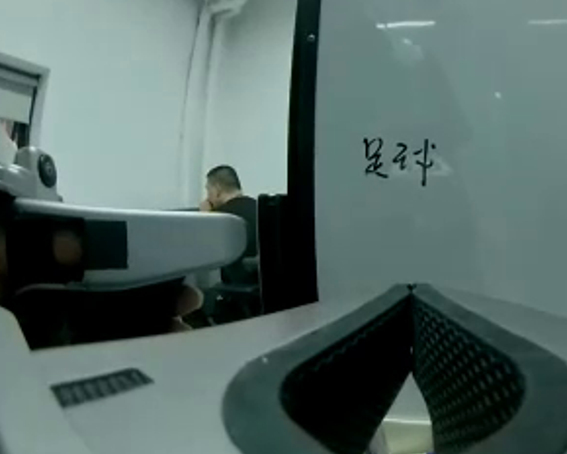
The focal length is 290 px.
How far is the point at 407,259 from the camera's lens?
0.593 feet

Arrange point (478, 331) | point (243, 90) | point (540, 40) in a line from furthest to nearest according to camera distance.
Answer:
point (243, 90)
point (540, 40)
point (478, 331)

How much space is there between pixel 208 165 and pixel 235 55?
983 millimetres

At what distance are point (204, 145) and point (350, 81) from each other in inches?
104.68

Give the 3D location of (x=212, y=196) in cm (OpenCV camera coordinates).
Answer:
(-41.9, -16.7, 185.0)

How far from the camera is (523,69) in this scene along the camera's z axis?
0.124m

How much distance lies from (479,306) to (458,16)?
0.198m

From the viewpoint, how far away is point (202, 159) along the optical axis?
8.760 ft

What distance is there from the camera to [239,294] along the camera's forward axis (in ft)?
5.348

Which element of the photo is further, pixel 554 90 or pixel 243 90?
pixel 243 90

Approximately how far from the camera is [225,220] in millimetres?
155

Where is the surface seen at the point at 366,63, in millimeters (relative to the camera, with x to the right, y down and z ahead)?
(49, -109, 174)

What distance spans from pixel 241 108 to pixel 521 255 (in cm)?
259.7

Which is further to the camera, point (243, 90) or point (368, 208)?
point (243, 90)

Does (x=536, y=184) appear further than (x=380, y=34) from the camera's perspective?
No

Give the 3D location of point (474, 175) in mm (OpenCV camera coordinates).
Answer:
(113, -28, 152)

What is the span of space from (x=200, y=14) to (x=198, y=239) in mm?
3001

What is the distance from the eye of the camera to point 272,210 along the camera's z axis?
21.4 cm

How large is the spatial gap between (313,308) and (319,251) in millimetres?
39

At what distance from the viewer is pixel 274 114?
2.323 m

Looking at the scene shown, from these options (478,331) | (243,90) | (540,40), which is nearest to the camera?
(478,331)

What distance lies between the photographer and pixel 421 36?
0.153 m

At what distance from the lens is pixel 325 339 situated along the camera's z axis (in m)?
0.084
